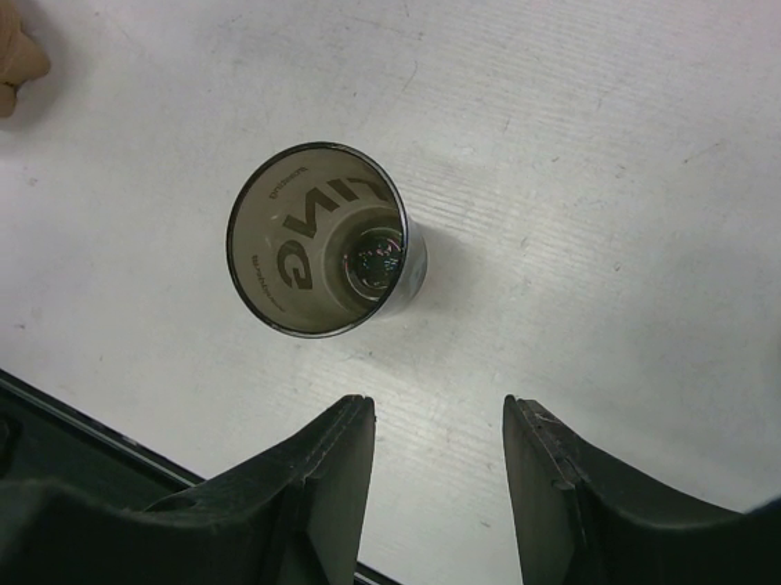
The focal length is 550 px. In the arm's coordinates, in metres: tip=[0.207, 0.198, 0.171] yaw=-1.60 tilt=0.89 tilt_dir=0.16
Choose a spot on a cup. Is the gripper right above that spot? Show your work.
Cup: at (326, 252)
Where the gripper would land: (498, 348)
Offset right in the picture: about -0.103 m
Offset up in the picture: about 0.056 m
Picture right, in the arm's axes = (cos(yaw), sin(yaw)) = (cos(-1.60), sin(-1.60)) = (-0.029, -1.000)
Picture up, in the arm's axes = (-sin(yaw), cos(yaw)) = (1.000, -0.029)
Move = offset right * picture right + offset up * picture up = -0.103 * (-0.029, -1.000) + 0.056 * (1.000, -0.029) = (0.059, 0.101) m
Target = tip + move = (0.207, 0.198) + (0.059, 0.101) = (0.266, 0.299) m
Distance to move = sqrt(0.059^2 + 0.101^2) = 0.117 m
Lined up (within 0.02 m)? 0.117 >= 0.02, so no
